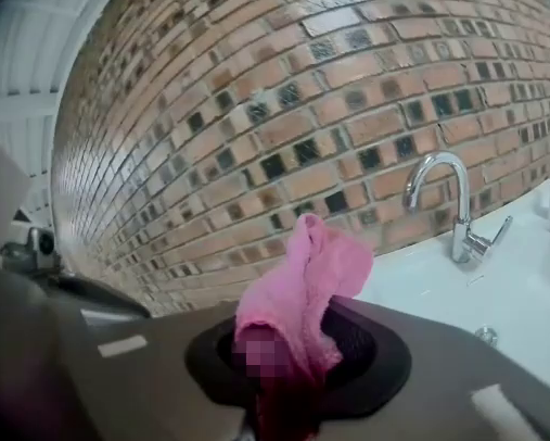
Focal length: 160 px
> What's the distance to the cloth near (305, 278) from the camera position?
3.6 in
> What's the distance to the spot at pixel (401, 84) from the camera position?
7.7 in
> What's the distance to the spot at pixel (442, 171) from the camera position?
9.1 in
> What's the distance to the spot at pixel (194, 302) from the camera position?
25.7 in
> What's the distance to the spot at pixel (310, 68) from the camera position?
9.3 in
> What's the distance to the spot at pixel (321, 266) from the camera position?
3.6 in
